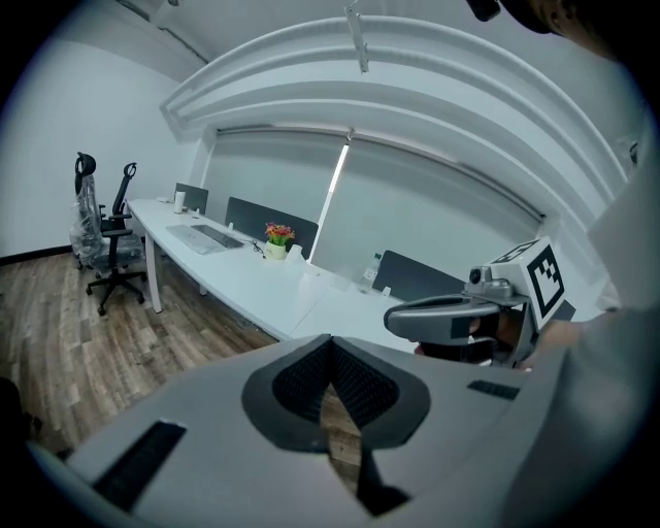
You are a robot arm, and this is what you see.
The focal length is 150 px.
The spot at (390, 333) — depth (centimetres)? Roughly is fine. 51 cm.
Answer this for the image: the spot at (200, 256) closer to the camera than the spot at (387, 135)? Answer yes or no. Yes.
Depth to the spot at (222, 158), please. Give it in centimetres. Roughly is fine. 144 cm.
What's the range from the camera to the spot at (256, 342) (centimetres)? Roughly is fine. 108 cm.
